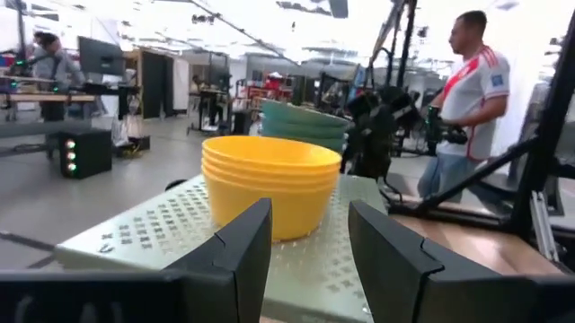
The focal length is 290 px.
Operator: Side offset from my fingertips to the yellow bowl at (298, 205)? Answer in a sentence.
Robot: Seen from the wrist camera, the yellow bowl at (298, 205) is offset from the fingertips by 0.3 centimetres left.
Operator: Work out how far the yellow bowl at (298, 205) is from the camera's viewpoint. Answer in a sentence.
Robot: The camera depth at the yellow bowl at (298, 205) is 22.1 centimetres.
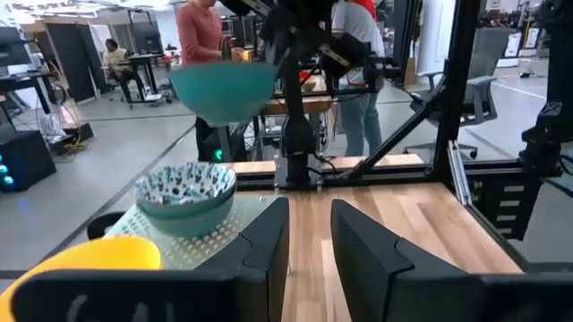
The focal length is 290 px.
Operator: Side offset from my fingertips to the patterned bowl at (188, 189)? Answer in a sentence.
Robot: Seen from the wrist camera, the patterned bowl at (188, 189) is offset from the fingertips by 15.0 centimetres left.
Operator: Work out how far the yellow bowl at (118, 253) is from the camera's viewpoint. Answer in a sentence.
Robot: The camera depth at the yellow bowl at (118, 253) is 28.4 centimetres.
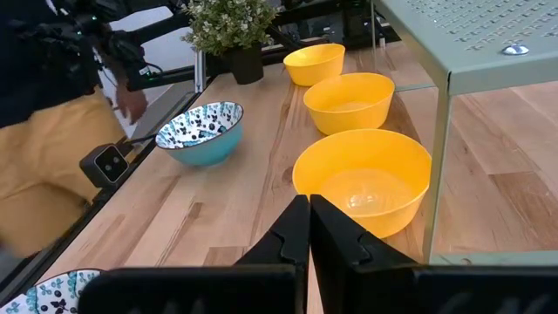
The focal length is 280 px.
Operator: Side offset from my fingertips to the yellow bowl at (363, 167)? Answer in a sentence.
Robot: Seen from the wrist camera, the yellow bowl at (363, 167) is offset from the fingertips by 7.4 centimetres right.
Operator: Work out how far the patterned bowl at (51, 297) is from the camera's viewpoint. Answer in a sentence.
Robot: The camera depth at the patterned bowl at (51, 297) is 21.0 centimetres.
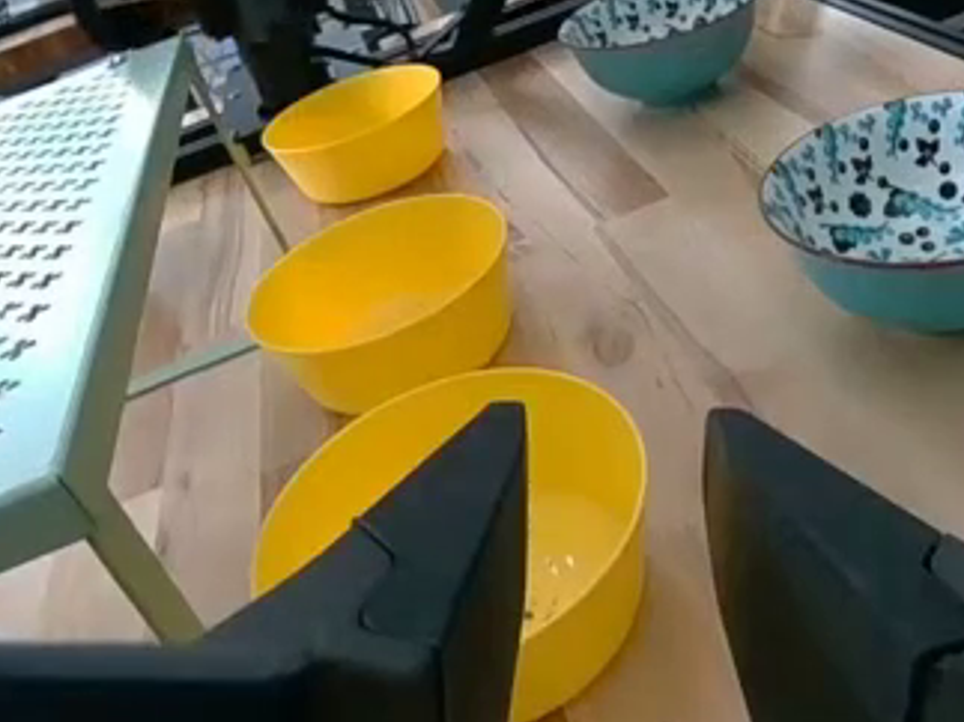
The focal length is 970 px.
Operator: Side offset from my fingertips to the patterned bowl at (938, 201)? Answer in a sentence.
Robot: Seen from the wrist camera, the patterned bowl at (938, 201) is offset from the fingertips by 15.1 centimetres right.
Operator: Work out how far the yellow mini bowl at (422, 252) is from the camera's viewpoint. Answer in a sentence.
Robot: The camera depth at the yellow mini bowl at (422, 252) is 48.1 centimetres.
